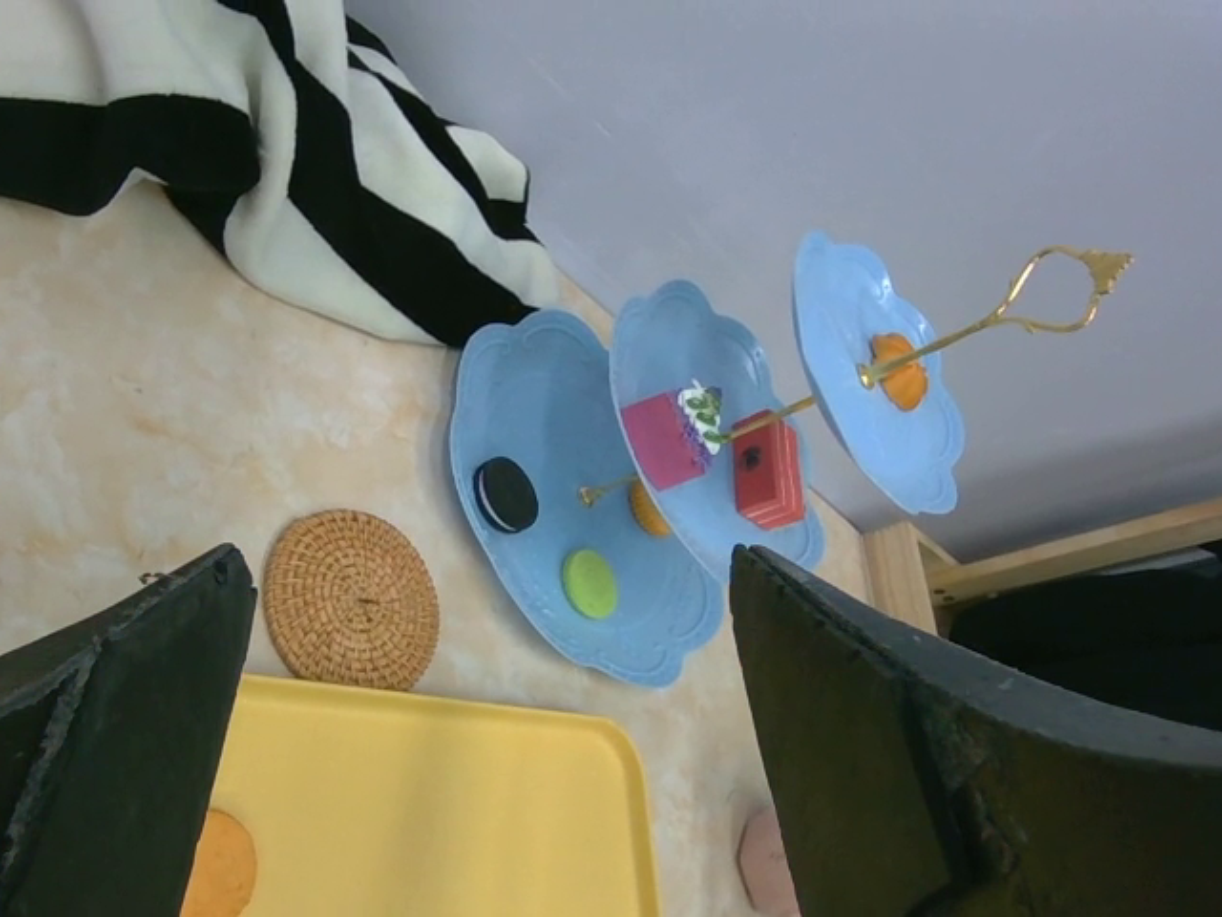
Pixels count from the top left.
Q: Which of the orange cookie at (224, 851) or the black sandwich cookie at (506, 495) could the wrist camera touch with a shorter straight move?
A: the orange cookie
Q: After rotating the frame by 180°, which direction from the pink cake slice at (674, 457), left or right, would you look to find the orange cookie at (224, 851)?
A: right
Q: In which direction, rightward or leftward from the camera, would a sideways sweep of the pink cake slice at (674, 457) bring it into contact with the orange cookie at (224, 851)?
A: leftward
